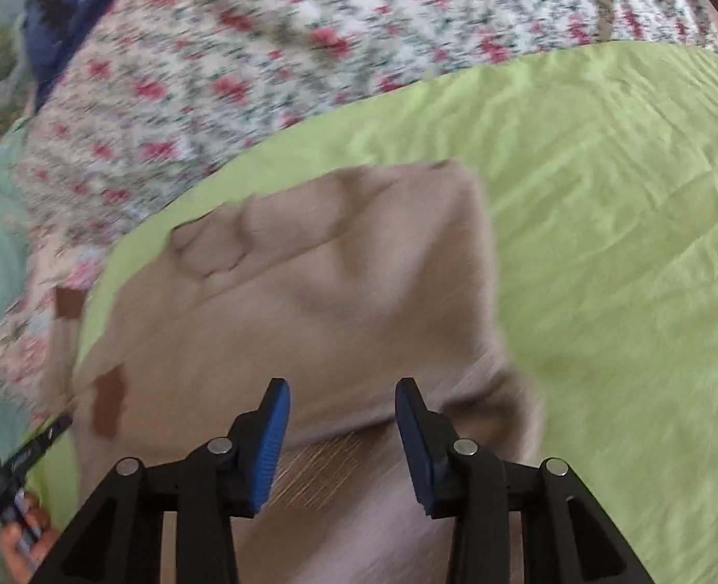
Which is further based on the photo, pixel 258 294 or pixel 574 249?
pixel 258 294

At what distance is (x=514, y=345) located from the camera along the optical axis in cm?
15.6

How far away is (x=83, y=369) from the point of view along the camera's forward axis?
0.380 meters

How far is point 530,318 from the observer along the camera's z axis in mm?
158

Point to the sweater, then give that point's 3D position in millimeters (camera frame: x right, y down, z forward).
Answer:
(344, 284), at (-10, -5, 225)

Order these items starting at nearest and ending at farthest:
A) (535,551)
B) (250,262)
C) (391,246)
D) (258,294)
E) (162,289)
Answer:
(535,551)
(391,246)
(258,294)
(250,262)
(162,289)

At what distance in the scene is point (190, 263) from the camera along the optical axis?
324mm

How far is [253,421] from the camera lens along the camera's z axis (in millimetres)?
87

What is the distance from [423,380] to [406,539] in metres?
0.079

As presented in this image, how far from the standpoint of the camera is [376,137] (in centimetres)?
31.4

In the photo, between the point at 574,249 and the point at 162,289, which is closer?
the point at 574,249

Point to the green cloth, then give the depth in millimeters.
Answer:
(603, 274), 144 millimeters

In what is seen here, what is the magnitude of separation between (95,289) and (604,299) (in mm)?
746

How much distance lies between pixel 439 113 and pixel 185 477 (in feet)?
1.148

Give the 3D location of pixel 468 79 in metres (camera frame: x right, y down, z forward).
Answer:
(0.133, -0.251, 0.302)

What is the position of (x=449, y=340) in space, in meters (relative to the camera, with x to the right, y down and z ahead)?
(0.045, 0.024, 0.155)

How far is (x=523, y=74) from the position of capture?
26.8cm

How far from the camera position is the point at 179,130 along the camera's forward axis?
37.5cm

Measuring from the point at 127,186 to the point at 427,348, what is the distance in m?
0.569
